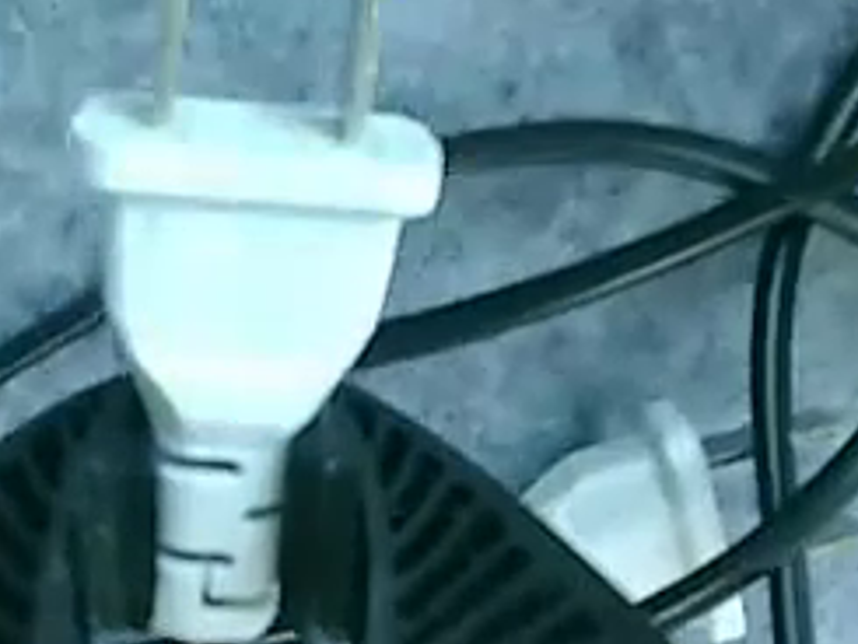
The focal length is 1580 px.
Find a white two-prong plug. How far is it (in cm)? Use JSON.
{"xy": [260, 215], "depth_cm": 11.8}
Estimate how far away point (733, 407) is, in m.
0.17
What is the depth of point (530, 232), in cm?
16.7
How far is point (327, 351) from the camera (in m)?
0.12
